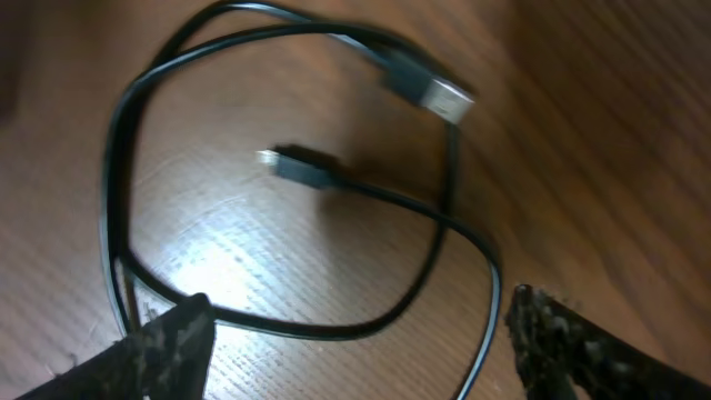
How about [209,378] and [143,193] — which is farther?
[143,193]

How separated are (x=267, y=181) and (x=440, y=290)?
86mm

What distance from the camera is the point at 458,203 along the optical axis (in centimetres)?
15.0

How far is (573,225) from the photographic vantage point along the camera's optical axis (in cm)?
15.1

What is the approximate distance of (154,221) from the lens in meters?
0.15

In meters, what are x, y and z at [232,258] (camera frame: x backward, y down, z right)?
(-0.152, 0.025, -0.050)

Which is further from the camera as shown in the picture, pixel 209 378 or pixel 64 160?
pixel 64 160

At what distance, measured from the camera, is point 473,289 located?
154 millimetres

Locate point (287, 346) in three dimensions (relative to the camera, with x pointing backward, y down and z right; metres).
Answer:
(-0.157, 0.064, -0.028)

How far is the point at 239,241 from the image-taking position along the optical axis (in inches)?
5.94

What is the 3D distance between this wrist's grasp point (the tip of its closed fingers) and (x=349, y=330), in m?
0.07

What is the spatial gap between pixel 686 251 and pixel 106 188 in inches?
9.67

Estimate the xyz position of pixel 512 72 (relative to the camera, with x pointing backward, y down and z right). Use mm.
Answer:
(-144, -50, 64)

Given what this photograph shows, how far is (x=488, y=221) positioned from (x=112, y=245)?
158 mm

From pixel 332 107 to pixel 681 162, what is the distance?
0.15 m

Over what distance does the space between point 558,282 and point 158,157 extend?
0.578 feet

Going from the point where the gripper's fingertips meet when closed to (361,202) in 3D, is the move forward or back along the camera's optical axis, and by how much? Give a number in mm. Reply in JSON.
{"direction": "forward", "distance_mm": 55}

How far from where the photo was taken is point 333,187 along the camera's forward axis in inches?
5.83

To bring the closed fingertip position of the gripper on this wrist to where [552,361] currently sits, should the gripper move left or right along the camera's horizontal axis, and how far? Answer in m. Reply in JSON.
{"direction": "right", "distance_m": 0.037}

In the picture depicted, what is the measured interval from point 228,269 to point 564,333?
12.5cm

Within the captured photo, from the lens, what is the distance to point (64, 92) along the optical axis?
143 millimetres

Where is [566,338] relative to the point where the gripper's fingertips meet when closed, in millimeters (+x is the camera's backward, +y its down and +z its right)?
(25, -8, 42)

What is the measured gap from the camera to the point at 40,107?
0.14 metres

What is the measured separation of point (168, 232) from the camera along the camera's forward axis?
5.91 inches
